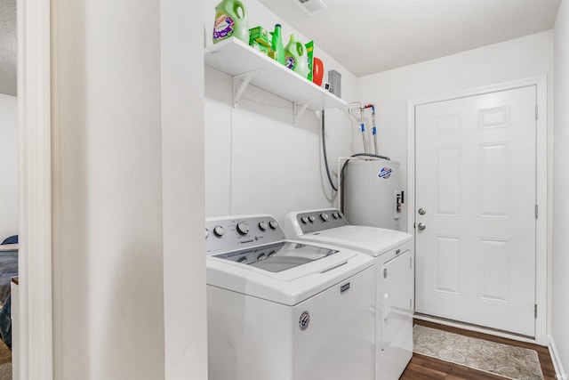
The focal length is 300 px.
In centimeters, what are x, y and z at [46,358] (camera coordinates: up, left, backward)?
(-49, 69, -88)

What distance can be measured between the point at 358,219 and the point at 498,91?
5.16 feet

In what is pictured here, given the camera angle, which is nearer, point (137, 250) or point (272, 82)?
point (137, 250)

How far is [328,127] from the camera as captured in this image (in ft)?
9.14

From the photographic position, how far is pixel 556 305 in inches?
84.4

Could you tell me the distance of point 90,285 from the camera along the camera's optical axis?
82 cm

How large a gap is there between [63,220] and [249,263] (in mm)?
644

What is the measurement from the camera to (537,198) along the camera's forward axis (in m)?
2.39

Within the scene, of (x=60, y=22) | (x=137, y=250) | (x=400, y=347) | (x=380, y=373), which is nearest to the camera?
(x=137, y=250)

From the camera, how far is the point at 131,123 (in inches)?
28.6

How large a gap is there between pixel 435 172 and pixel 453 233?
0.58 m

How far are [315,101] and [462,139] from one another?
1.45 metres

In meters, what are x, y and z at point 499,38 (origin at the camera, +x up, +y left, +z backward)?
(1.21, -1.72, -2.44)

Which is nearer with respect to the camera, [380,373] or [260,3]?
[380,373]

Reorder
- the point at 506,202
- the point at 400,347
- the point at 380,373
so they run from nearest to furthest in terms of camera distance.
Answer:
1. the point at 380,373
2. the point at 400,347
3. the point at 506,202

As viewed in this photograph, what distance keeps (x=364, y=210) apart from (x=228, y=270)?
175 centimetres

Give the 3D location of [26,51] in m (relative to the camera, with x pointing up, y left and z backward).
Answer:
(0.39, 0.73, -0.86)

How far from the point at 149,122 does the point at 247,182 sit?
1.25 metres

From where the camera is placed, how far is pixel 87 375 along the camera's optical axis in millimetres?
832

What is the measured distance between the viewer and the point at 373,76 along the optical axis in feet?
10.3

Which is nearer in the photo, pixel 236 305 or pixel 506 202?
pixel 236 305

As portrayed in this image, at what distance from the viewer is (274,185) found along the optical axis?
214 centimetres

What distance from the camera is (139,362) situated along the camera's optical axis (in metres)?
0.73
